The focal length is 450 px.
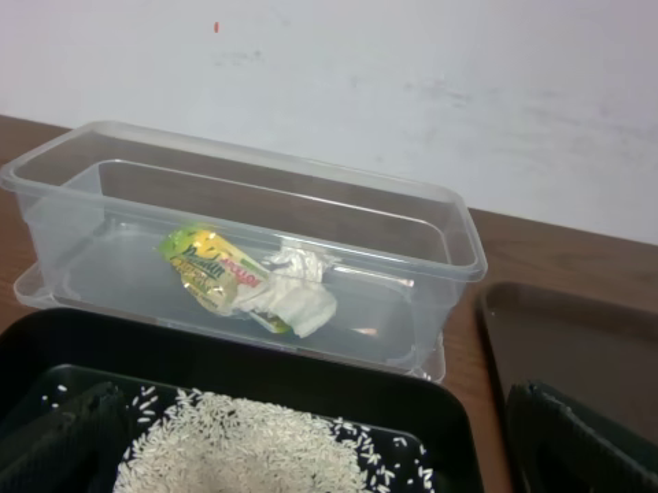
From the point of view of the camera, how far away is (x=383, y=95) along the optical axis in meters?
0.57

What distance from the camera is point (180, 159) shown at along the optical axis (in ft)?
1.26

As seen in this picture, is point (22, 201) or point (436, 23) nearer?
point (22, 201)

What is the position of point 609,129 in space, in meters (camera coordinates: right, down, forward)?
(0.351, -0.147, 0.565)

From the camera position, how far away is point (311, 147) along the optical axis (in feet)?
1.99

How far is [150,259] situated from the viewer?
0.30 m

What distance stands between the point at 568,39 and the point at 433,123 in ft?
0.57

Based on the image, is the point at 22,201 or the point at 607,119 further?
the point at 607,119

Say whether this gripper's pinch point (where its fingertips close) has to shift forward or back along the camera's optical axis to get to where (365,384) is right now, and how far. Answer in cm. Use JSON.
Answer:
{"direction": "forward", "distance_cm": 18.1}

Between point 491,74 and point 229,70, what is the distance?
1.068 ft

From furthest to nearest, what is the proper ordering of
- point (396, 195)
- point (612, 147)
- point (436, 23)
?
point (612, 147) → point (436, 23) → point (396, 195)

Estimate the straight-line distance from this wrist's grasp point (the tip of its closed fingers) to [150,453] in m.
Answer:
0.19

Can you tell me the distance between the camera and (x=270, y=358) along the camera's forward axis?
0.27m

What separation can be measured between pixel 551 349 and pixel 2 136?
2.236 feet

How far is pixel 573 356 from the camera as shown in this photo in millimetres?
384

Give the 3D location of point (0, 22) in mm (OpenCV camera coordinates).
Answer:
(-425, -290, 557)

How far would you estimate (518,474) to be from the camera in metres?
0.28

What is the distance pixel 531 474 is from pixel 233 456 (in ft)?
0.66

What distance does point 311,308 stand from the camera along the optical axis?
0.30 metres

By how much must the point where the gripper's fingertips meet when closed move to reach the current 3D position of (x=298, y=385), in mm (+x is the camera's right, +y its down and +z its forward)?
(-16, 54, 186)

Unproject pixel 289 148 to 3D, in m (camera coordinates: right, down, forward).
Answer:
(-0.054, -0.134, 0.611)

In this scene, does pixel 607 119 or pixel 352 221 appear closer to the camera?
pixel 352 221

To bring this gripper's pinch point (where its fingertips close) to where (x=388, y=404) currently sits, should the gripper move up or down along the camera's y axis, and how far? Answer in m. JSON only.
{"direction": "down", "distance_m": 0.066}

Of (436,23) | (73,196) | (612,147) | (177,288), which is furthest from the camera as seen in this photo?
(612,147)

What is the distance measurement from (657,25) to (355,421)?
1.808 ft

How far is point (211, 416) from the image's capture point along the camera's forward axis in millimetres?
268

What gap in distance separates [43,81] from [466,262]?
611 millimetres
